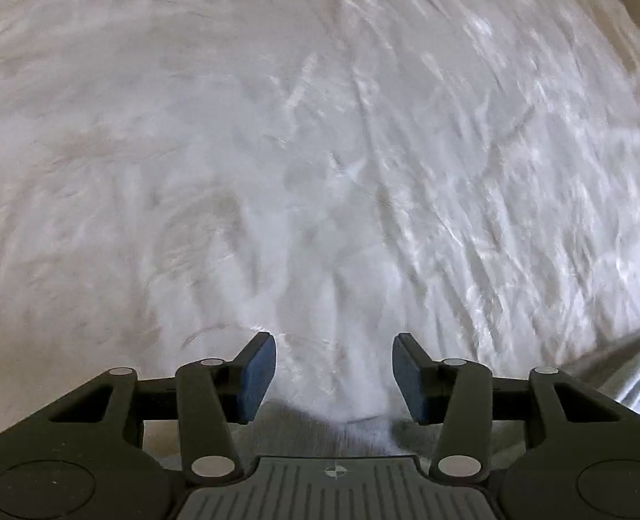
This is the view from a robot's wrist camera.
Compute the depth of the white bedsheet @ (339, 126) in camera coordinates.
0.267 meters

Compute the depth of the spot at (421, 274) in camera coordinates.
0.248 meters

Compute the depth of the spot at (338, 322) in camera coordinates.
0.221 meters

